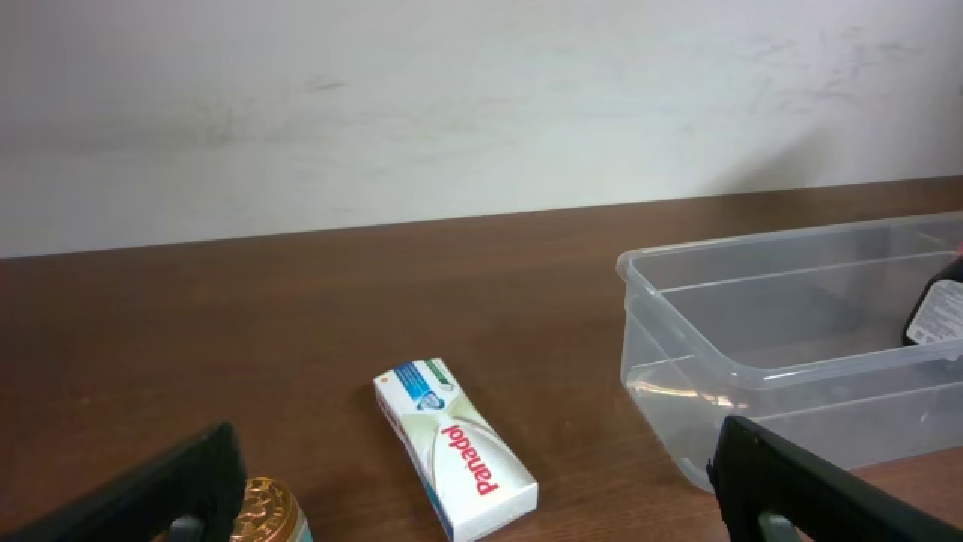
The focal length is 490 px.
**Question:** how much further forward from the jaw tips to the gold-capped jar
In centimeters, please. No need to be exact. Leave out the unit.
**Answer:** 7

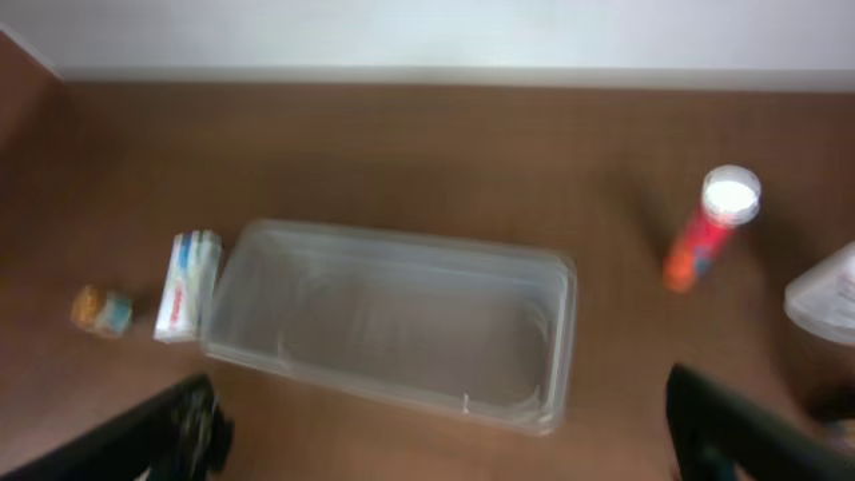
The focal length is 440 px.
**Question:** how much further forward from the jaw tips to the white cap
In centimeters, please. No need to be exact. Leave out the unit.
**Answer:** 23

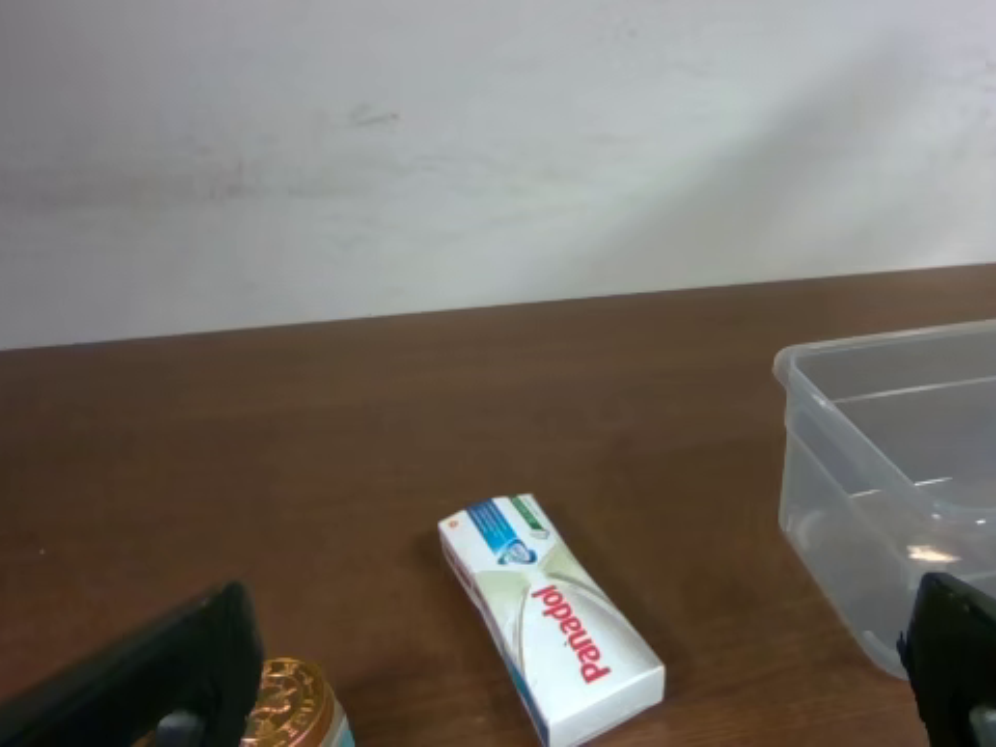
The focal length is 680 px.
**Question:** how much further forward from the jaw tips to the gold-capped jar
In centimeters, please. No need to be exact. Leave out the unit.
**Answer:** 7

